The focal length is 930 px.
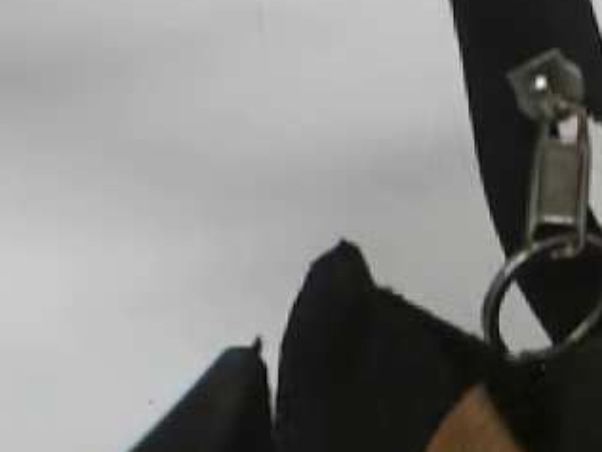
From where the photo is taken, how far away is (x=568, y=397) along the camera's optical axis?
0.358ft

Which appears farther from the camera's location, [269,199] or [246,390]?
[269,199]

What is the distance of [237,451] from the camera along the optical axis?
10.0 centimetres

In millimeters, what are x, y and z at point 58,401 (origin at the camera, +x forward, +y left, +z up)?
(376, 92, -67)

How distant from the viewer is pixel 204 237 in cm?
40.4

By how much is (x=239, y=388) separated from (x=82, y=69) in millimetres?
384

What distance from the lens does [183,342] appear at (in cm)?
37.9

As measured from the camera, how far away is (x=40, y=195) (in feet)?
1.41

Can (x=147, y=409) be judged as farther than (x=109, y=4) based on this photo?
No

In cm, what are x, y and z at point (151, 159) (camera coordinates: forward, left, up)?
(43.0, 6.6, 3.0)

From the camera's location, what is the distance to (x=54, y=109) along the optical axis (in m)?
0.46

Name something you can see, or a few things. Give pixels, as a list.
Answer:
- zipper (553, 147)

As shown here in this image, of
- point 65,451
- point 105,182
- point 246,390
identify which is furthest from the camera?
point 105,182

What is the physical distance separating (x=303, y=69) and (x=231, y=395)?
35.2cm

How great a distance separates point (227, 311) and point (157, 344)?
30 millimetres

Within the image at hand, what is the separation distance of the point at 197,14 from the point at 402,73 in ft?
0.36

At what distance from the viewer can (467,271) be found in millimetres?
372

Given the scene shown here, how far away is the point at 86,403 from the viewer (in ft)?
1.23
